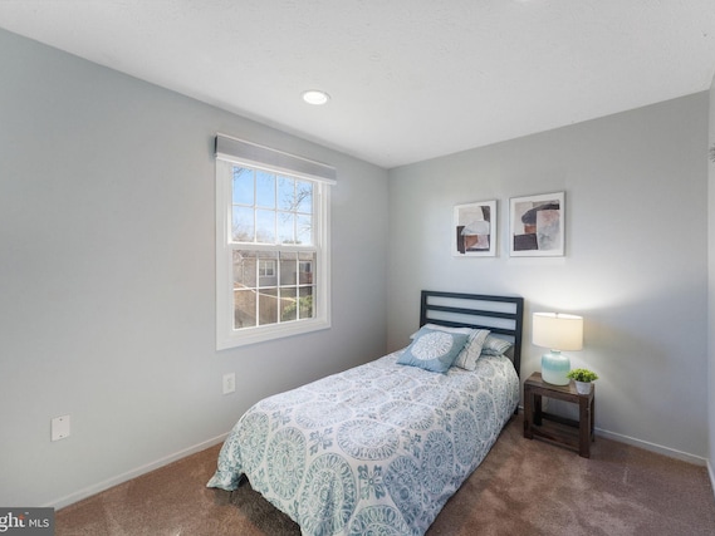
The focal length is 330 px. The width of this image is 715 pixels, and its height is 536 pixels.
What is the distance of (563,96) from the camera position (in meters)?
2.03

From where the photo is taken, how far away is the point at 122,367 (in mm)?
1922

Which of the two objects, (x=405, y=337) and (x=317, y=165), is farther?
(x=405, y=337)

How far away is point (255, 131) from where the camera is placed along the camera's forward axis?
248 centimetres

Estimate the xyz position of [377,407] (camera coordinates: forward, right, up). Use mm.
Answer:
(1780, 116, -765)

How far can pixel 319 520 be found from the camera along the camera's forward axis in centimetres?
132

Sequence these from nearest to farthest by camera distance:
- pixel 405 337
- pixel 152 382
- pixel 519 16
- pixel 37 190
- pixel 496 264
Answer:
pixel 519 16, pixel 37 190, pixel 152 382, pixel 496 264, pixel 405 337

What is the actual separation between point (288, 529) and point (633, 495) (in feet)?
6.03

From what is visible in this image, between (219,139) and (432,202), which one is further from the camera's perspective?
(432,202)

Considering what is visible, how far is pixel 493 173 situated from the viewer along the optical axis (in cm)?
284

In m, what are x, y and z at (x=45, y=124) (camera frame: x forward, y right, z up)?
(1.68, -1.55, 0.71)

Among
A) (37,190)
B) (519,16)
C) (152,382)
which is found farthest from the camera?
(152,382)

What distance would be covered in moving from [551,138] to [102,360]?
340cm

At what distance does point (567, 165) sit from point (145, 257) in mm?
3024

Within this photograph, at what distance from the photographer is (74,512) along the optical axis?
169cm

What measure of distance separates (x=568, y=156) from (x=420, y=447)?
236 cm

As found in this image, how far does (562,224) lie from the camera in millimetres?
2450

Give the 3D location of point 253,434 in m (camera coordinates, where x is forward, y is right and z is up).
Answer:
(1.72, -0.54, -0.87)

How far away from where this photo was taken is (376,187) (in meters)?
3.50

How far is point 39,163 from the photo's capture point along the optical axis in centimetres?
167

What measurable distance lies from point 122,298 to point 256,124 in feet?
4.92

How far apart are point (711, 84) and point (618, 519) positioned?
2.48 m
